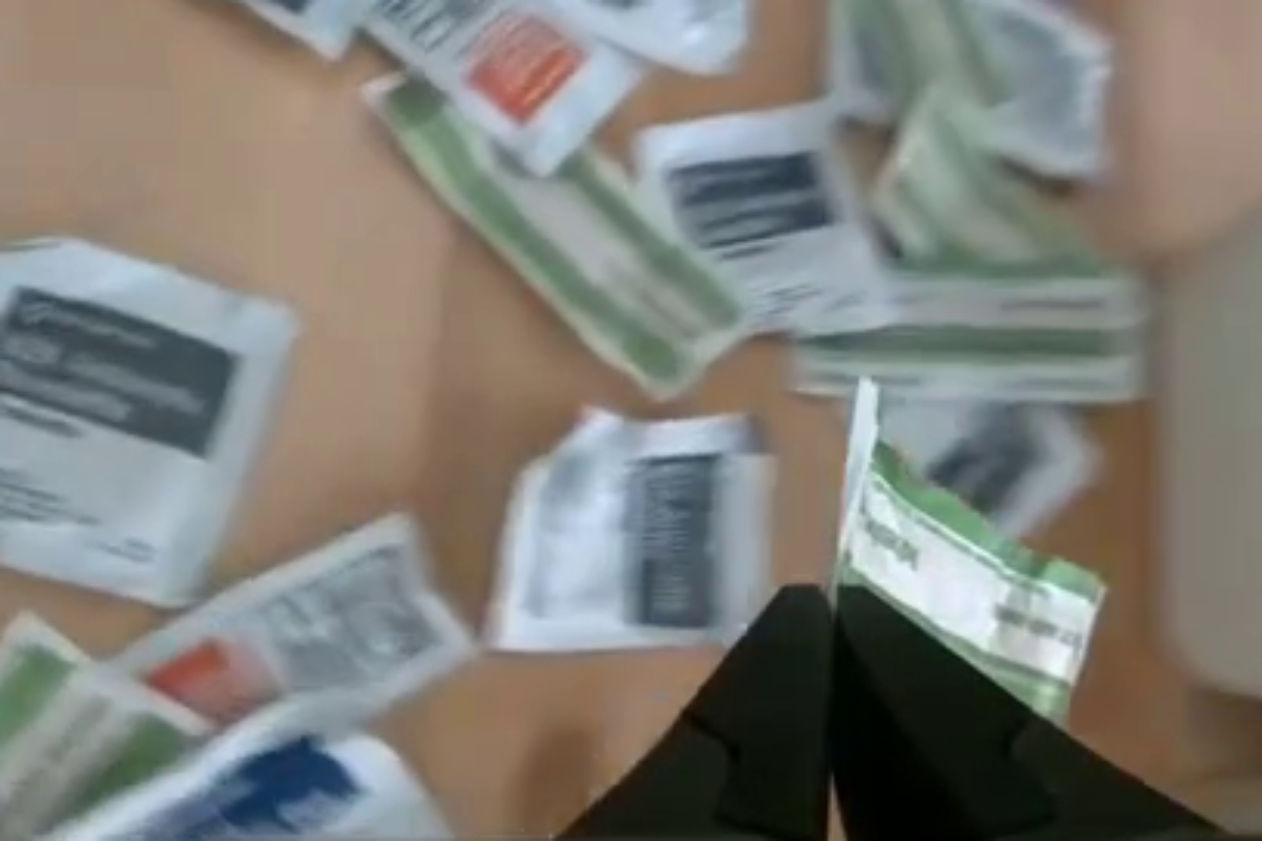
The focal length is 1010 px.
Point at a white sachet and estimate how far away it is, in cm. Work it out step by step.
Pixel: (72, 439)
Edges: (23, 568), (124, 255)
Apparent size = √((124 - 23)² + (568 - 255)²) = 329 px
Physical size ≈ 5.5 cm
Distance = focal length · physical size / apparent size = 1010 · 5.5 / 329 = 16.9 cm
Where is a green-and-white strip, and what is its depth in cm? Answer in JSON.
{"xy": [631, 283], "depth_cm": 21.0}
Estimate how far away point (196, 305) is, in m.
0.18
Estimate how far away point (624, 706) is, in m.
0.20
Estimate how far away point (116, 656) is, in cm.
16.5
